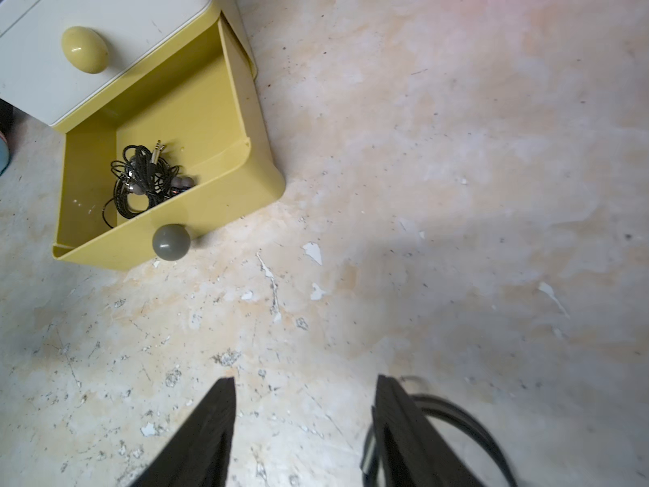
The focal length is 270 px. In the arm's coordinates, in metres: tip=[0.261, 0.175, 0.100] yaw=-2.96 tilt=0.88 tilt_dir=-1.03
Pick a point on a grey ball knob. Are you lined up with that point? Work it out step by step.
Grey ball knob: at (172, 239)
Where the gripper would land, going straight down: (353, 370)
Offset right in the picture ≈ -0.130 m
Offset up in the picture ≈ 0.086 m
Picture right, in the arm's axes = (cos(yaw), sin(yaw)) = (cos(-2.96), sin(-2.96)) = (-0.984, -0.181)
Picture up, in the arm's axes = (-sin(yaw), cos(yaw)) = (0.181, -0.984)
Move = offset right · picture right + offset up · picture up = -0.130 · (-0.984, -0.181) + 0.086 · (0.181, -0.984) = (0.143, -0.061) m
Goal = tip + move = (0.261, 0.175) + (0.143, -0.061) = (0.404, 0.114) m
Distance to move = √(0.143² + (-0.061)²) = 0.155 m
Lined up (within 0.02 m)? 0.155 ≥ 0.02, so no
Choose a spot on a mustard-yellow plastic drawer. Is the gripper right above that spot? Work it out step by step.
Mustard-yellow plastic drawer: at (191, 105)
Where the gripper would land, going straight down: (353, 370)
Offset right in the picture ≈ -0.163 m
Offset up in the picture ≈ 0.246 m
Picture right, in the arm's axes = (cos(yaw), sin(yaw)) = (cos(-2.96), sin(-2.96)) = (-0.984, -0.181)
Picture up, in the arm's axes = (-sin(yaw), cos(yaw)) = (0.181, -0.984)
Move = offset right · picture right + offset up · picture up = -0.163 · (-0.984, -0.181) + 0.246 · (0.181, -0.984) = (0.205, -0.213) m
Goal = tip + move = (0.261, 0.175) + (0.205, -0.213) = (0.466, -0.038) m
Distance to move = √(0.205² + (-0.213)²) = 0.296 m
Lined up (within 0.02 m)? 0.296 ≥ 0.02, so no
